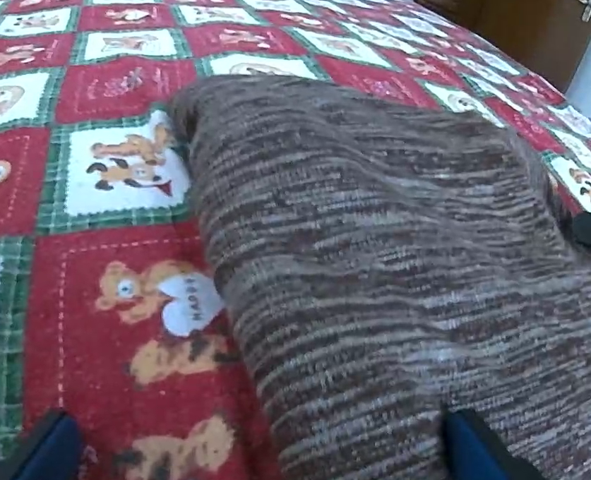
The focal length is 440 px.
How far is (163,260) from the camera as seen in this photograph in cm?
15.1

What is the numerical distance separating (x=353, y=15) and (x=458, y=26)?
36.2 centimetres

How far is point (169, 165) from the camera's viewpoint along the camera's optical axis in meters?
0.195

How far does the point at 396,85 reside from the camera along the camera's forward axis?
13.40 inches

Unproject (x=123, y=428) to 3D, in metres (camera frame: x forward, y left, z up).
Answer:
(0.102, 0.046, -0.050)

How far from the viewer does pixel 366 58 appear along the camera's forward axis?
381 mm

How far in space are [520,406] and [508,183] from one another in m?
0.117

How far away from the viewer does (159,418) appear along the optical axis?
0.107 meters

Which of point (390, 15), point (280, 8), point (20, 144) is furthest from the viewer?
point (390, 15)

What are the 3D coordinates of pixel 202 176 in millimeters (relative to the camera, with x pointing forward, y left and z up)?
(153, 33, 23)

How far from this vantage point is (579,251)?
197 mm

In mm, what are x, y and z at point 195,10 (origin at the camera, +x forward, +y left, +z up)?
(421, 103, 257)

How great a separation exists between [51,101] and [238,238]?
18.1 centimetres

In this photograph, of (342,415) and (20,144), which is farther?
(20,144)

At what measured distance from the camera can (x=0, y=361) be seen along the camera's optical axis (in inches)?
4.08

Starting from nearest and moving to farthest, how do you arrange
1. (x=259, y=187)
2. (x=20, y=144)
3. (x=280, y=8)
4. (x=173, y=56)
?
(x=259, y=187)
(x=20, y=144)
(x=173, y=56)
(x=280, y=8)

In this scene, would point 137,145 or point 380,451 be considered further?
point 137,145

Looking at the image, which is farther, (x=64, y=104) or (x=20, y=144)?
(x=64, y=104)

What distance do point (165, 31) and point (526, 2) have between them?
247.8 cm

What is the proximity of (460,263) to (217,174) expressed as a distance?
8.8 centimetres

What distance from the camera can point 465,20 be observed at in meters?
2.436

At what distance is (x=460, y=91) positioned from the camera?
39.8 centimetres

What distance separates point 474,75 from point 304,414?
53.1 cm
